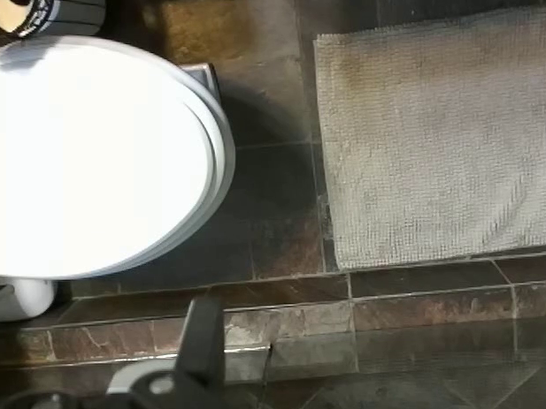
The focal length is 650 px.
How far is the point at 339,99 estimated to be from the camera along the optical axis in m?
1.283

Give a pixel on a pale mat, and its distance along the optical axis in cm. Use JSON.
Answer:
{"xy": [479, 132], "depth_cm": 127.7}

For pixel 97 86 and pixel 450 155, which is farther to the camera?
pixel 450 155

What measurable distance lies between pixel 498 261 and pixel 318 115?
1.555 feet

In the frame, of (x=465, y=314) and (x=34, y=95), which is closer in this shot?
(x=34, y=95)

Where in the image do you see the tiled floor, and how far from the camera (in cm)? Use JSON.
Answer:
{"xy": [276, 220], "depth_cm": 136.7}

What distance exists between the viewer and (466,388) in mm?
1320

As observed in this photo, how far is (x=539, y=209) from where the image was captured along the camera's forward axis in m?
1.309

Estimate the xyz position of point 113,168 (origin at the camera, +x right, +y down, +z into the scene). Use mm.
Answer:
(-235, -53, 964)

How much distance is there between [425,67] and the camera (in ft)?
4.113

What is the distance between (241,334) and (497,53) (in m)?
0.724

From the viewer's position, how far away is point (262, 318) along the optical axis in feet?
4.069

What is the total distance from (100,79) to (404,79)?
0.597 m

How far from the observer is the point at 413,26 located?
1.238m

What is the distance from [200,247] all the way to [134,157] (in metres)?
0.475

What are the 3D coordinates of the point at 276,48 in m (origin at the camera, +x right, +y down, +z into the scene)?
(0.007, -0.301, 1.271)

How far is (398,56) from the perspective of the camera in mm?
1252

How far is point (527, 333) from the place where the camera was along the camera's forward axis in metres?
1.215

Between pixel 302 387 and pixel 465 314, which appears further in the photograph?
pixel 302 387
